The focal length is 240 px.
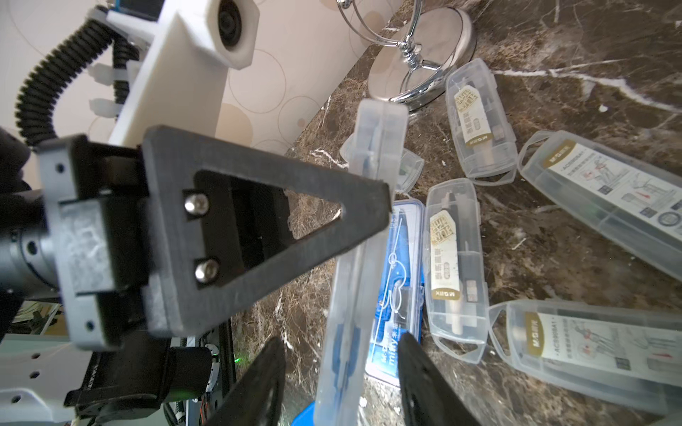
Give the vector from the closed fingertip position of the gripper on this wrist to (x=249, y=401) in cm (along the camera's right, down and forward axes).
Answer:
(-2.5, -0.3, -3.1)

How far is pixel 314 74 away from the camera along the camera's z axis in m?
0.478

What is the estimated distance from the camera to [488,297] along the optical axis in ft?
0.581

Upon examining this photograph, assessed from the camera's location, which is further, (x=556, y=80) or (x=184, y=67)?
(x=556, y=80)

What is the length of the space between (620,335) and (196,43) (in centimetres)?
25.6

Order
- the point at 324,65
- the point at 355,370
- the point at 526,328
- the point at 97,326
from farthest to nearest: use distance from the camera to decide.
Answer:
the point at 324,65, the point at 526,328, the point at 355,370, the point at 97,326

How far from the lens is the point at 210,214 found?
80 mm

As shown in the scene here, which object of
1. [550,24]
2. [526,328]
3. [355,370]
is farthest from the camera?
[550,24]

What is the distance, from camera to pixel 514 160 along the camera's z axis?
0.202 metres

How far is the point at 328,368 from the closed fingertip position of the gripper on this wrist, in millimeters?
12

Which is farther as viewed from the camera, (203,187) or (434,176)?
(434,176)

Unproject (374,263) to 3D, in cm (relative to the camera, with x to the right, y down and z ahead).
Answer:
(1.4, 1.9, 9.1)

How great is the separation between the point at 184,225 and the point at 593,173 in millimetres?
239

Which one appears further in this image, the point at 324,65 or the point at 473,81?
the point at 324,65

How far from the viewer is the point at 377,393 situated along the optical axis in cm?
21.4

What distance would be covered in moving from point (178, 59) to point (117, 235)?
74 mm

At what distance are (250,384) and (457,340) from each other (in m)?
0.168

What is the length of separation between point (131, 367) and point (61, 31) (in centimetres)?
41.4

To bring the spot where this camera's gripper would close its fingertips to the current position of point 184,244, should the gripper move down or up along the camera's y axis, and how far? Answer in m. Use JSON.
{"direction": "up", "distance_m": 0.041}

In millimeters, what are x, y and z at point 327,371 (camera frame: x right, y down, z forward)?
(-5, 62, 98)

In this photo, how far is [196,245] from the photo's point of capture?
7.5cm

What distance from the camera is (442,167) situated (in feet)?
0.837

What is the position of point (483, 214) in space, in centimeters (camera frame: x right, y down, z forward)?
(12.9, 0.2, 21.2)

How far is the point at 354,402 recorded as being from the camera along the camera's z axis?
9.9 cm

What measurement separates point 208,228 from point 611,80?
0.988ft

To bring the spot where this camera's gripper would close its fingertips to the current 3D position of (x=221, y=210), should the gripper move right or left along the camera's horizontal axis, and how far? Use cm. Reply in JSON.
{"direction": "left", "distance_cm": 4.2}

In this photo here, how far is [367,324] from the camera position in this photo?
94 millimetres
